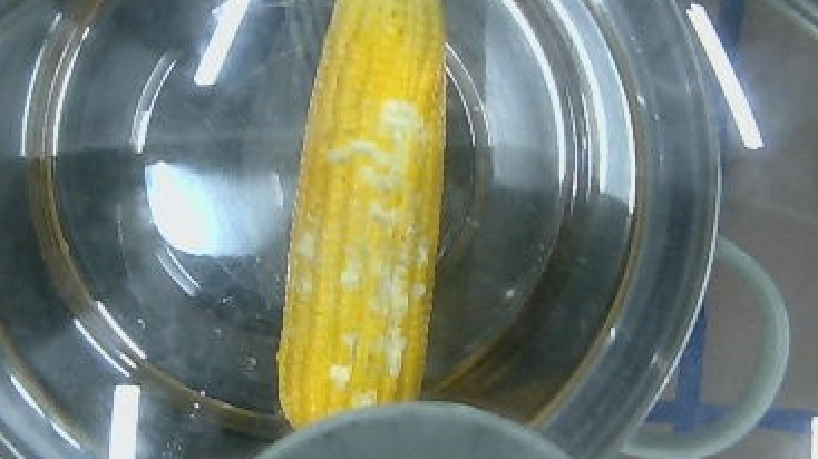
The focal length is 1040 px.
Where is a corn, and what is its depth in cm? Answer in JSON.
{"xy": [368, 179], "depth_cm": 33.0}
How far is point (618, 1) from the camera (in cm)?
29.8
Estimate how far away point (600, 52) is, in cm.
32.7
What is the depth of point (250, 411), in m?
0.361
